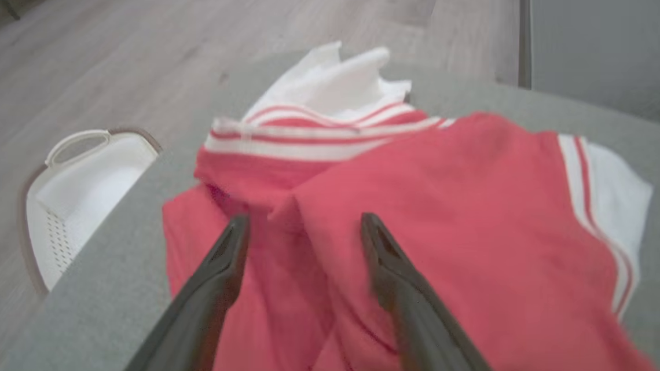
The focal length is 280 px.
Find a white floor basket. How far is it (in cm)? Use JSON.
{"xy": [76, 188], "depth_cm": 50.5}
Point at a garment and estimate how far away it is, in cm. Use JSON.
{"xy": [508, 205], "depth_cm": 13.6}
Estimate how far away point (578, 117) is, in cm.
21.1
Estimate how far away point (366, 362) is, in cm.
8.4
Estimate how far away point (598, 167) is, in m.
0.16
